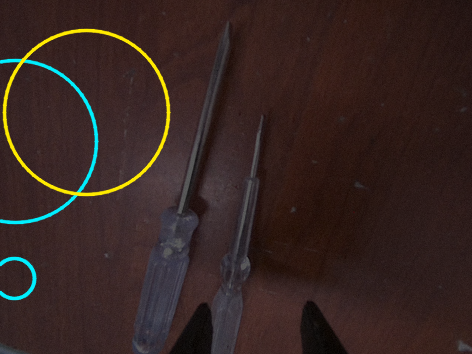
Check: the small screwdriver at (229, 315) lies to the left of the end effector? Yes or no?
Yes
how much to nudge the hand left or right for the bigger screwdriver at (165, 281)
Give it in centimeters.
For the fingers to line up with the bigger screwdriver at (165, 281), the hand should shift 4.5 cm to the left.
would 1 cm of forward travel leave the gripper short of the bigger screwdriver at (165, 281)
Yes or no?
Yes
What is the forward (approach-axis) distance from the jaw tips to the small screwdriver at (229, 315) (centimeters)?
In the gripper's forward direction, the gap from the tips to the small screwdriver at (229, 315) measures 1.6 cm.
